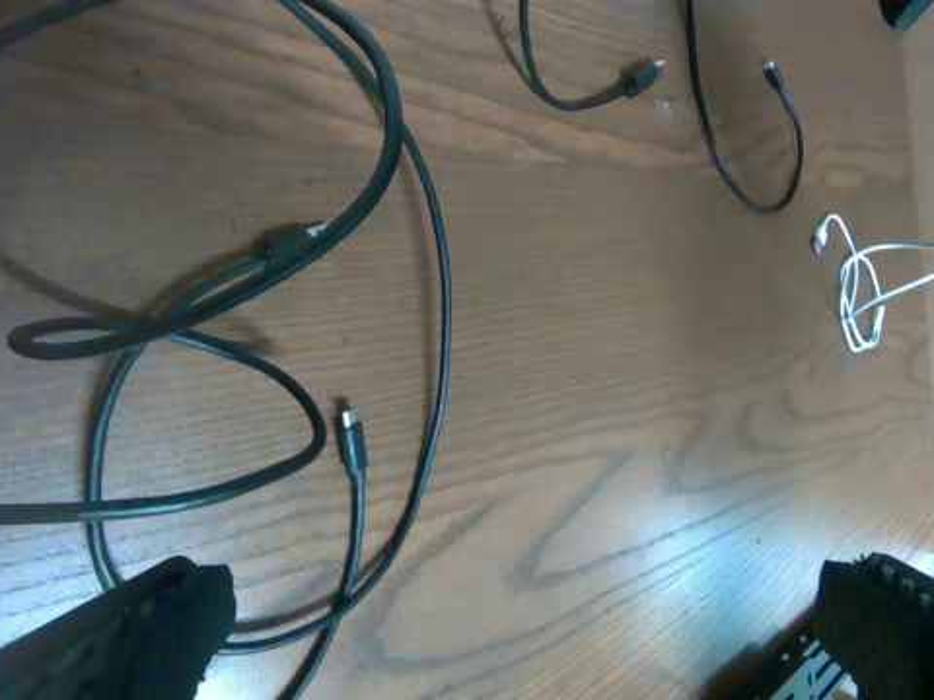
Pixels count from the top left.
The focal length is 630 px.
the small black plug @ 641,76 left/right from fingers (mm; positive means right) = +81
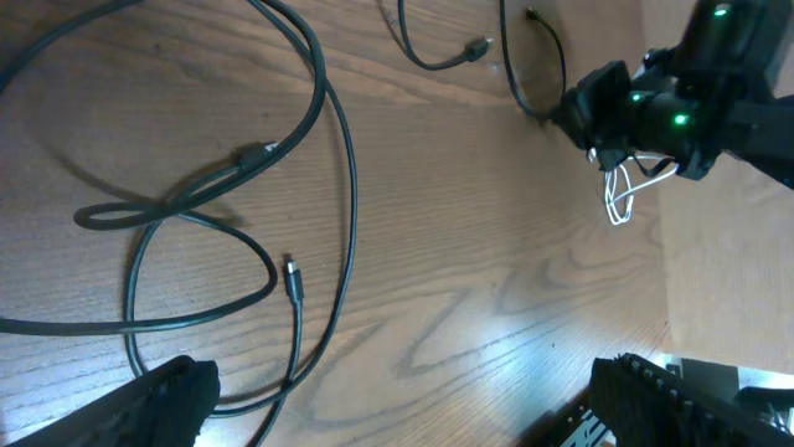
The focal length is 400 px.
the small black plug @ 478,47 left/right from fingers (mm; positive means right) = +80
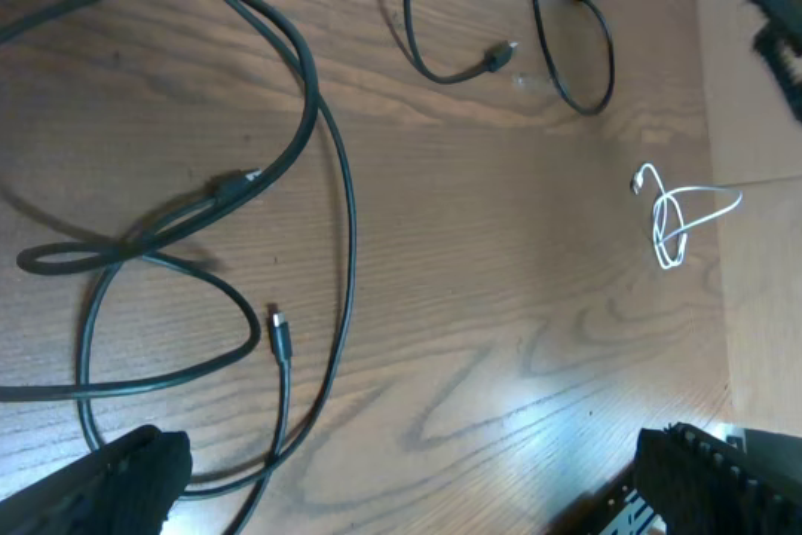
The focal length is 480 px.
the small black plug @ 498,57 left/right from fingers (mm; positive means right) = +78
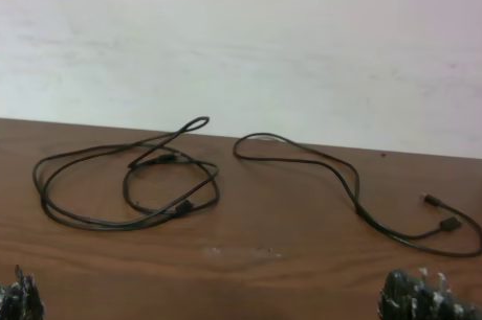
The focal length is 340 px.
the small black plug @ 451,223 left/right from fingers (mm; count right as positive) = +294
